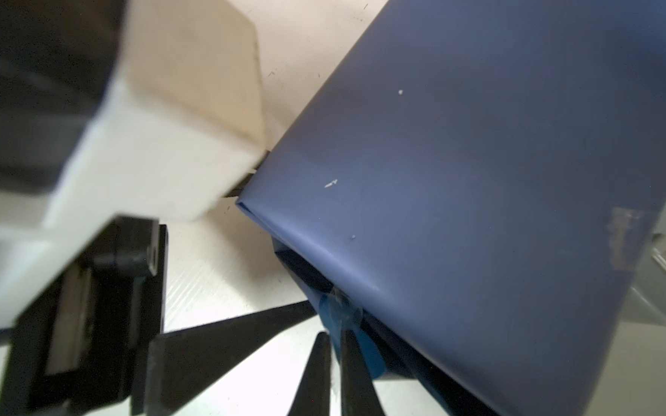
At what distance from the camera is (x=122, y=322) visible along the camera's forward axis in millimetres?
88

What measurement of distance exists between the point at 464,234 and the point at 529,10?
10.3cm

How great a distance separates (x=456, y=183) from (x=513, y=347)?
5.4cm

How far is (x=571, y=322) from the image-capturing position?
0.083 m

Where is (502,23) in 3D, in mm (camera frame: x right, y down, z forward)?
(76, -78, 110)

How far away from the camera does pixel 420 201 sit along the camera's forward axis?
0.095m

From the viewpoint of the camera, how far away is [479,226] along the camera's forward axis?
91 millimetres

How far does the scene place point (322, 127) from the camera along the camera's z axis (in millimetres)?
106

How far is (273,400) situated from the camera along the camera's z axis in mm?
163

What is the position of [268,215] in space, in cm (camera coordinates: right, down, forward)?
(-2.5, 0.3, 10.0)

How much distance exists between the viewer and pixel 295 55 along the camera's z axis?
0.213 m

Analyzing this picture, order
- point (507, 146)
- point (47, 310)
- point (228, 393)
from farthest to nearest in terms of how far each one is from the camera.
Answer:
point (228, 393) → point (507, 146) → point (47, 310)

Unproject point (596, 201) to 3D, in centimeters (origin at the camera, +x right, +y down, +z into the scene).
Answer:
(9.3, -0.2, 8.8)

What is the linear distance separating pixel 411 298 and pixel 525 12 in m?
0.129

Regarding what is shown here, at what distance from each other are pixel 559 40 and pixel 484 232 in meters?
0.090

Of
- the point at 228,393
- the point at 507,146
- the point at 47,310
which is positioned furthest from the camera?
the point at 228,393

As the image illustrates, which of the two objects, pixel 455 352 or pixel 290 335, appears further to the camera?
pixel 290 335

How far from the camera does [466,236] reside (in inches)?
3.56

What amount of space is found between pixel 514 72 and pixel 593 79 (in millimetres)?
31

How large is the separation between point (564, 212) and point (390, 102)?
0.074 meters

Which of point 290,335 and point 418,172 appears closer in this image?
point 418,172

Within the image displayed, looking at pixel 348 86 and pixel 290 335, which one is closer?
pixel 348 86

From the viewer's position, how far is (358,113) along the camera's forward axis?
0.106 meters
